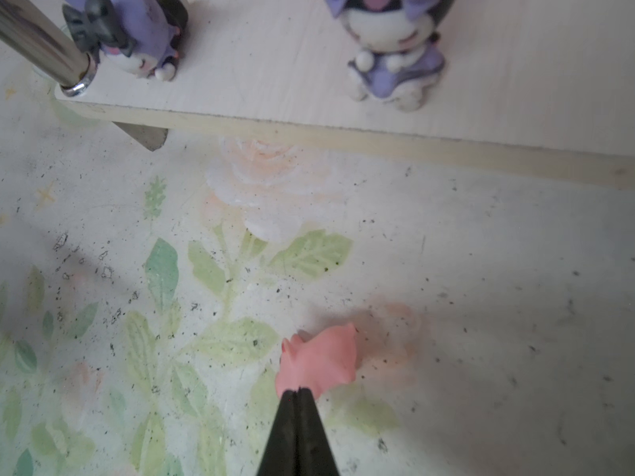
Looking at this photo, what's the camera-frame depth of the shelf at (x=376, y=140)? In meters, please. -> 0.112 m
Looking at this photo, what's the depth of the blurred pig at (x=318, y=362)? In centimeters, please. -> 12.7 cm
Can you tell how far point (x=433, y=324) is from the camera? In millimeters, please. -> 145 mm
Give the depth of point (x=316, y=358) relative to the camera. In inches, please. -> 5.0 in
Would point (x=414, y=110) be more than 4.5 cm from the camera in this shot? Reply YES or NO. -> YES
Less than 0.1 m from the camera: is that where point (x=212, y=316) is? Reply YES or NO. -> NO
